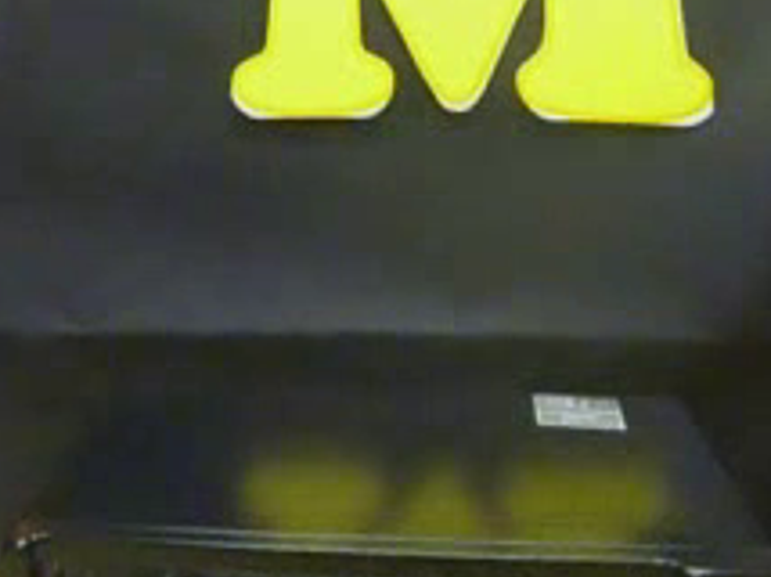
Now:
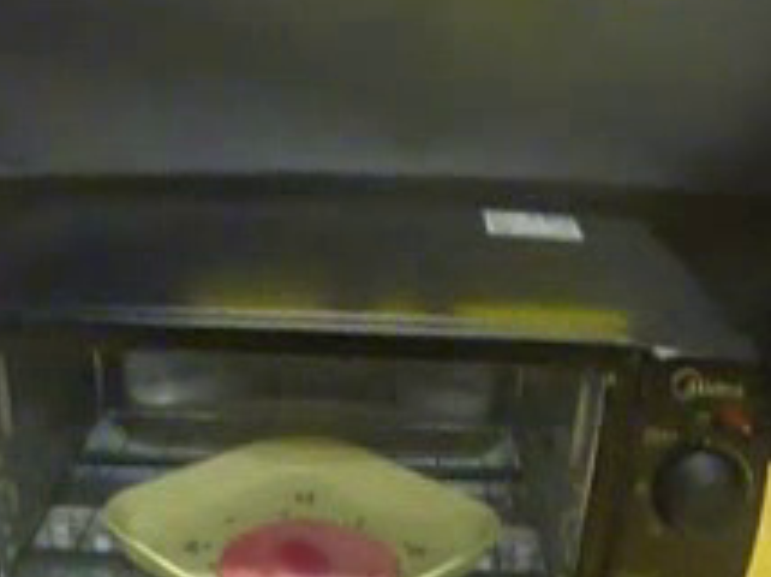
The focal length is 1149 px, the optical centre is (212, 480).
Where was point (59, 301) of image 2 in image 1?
[141, 518]
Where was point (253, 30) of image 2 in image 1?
[312, 190]
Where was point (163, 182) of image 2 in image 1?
[226, 335]
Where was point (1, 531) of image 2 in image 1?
out of view
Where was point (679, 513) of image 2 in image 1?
out of view
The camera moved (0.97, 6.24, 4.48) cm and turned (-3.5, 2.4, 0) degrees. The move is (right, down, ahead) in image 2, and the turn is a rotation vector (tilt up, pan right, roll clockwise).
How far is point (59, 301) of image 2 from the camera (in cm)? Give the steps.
Same point in image 1: (141, 518)
Lens distortion: too large to triangulate
Depth by eye ≈ 42.3 cm
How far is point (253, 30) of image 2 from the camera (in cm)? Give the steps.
Same point in image 1: (312, 190)
Lens distortion: too large to triangulate
Depth by eye ≈ 71.2 cm
